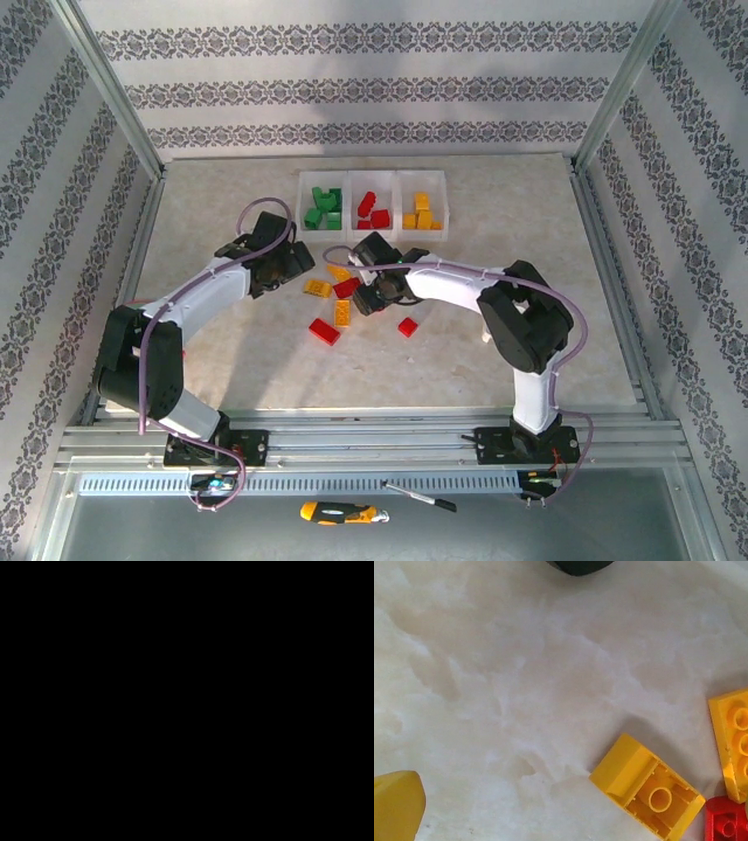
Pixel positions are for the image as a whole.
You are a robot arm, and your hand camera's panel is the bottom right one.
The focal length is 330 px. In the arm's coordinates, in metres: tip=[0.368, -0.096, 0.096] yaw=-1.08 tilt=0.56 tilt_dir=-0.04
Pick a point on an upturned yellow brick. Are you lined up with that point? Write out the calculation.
Upturned yellow brick: pixel (649, 794)
Going straight down, the gripper lands at: (537, 739)
Error right in the picture ~ 0.055 m
Error up in the picture ~ -0.026 m
Picture right, in the arm's axes = (cos(yaw), sin(yaw)) = (cos(-1.08), sin(-1.08)) = (0.471, -0.882)
Picture up, in the arm's axes = (-sin(yaw), cos(yaw)) = (0.882, 0.471)
Move = error right * picture right + error up * picture up = 0.055 * (0.471, -0.882) + (-0.026) * (0.882, 0.471) = (0.003, -0.061) m
New position = tip + move = (0.368, -0.096) + (0.003, -0.061) = (0.371, -0.157) m
Distance to move = sqrt(0.003**2 + (-0.061)**2) = 0.061 m
Lined up (within 0.02 m)? 0.061 >= 0.02, so no
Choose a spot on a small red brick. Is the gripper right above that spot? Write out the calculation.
Small red brick: pixel (727, 834)
Going straight down, the gripper lands at: (537, 739)
Error right in the picture ~ 0.102 m
Error up in the picture ~ -0.052 m
Picture right, in the arm's axes = (cos(yaw), sin(yaw)) = (cos(-1.08), sin(-1.08)) = (0.471, -0.882)
Picture up, in the arm's axes = (-sin(yaw), cos(yaw)) = (0.882, 0.471)
Move = error right * picture right + error up * picture up = 0.102 * (0.471, -0.882) + (-0.052) * (0.882, 0.471) = (0.002, -0.114) m
New position = tip + move = (0.368, -0.096) + (0.002, -0.114) = (0.370, -0.210) m
Distance to move = sqrt(0.002**2 + (-0.114)**2) = 0.114 m
Lined up (within 0.02 m)? 0.114 >= 0.02, so no
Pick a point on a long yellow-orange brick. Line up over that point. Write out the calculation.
Long yellow-orange brick: pixel (742, 739)
Going straight down, the gripper lands at: (537, 739)
Error right in the picture ~ 0.119 m
Error up in the picture ~ -0.002 m
Picture right, in the arm's axes = (cos(yaw), sin(yaw)) = (cos(-1.08), sin(-1.08)) = (0.471, -0.882)
Picture up, in the arm's axes = (-sin(yaw), cos(yaw)) = (0.882, 0.471)
Move = error right * picture right + error up * picture up = 0.119 * (0.471, -0.882) + (-0.002) * (0.882, 0.471) = (0.054, -0.106) m
New position = tip + move = (0.368, -0.096) + (0.054, -0.106) = (0.422, -0.202) m
Distance to move = sqrt(0.054**2 + (-0.106)**2) = 0.119 m
Already lined up (within 0.02 m)? 0.119 >= 0.02, so no
